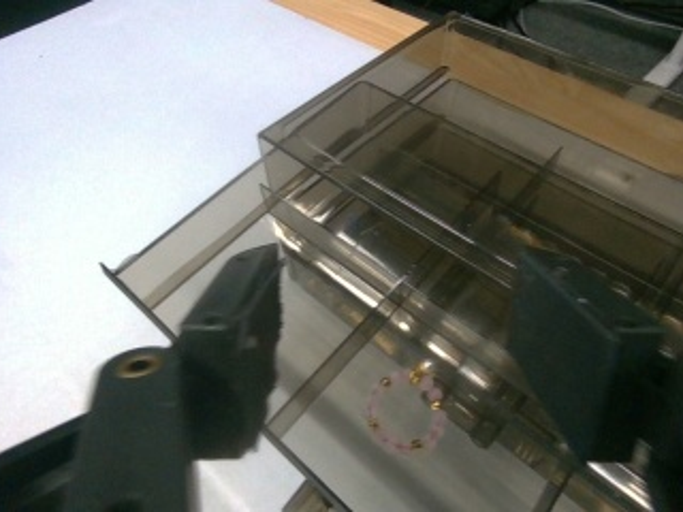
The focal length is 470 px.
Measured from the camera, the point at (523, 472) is 8 inches away.
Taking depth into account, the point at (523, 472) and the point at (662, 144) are 6 inches apart.
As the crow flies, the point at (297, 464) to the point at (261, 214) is 4 inches.
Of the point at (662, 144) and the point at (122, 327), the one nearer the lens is the point at (662, 144).
